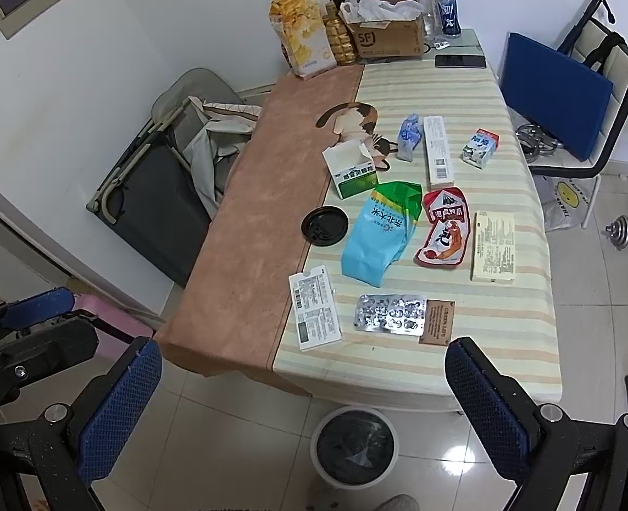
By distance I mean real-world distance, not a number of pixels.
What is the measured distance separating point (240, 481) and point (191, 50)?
5.986 ft

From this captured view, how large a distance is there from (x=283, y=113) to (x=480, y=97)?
558 mm

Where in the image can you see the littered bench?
(497, 363)

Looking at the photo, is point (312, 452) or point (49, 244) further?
point (49, 244)

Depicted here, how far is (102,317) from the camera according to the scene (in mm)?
1172

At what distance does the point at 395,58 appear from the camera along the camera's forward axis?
36.68 inches

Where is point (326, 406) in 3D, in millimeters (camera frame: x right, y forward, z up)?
(47, 1154, -548)

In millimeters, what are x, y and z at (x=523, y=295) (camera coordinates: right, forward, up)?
(338, 470, -67)

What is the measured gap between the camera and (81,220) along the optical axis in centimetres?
108.4

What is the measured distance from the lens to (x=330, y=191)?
71.1cm

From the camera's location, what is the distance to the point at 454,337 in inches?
18.81

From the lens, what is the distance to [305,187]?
0.738 meters

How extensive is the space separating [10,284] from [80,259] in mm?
1297

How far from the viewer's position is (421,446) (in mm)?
981

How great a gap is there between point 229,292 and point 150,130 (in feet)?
3.215

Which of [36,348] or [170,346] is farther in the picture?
[170,346]

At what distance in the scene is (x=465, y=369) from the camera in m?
0.097

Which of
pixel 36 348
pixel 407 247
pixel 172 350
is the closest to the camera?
pixel 36 348
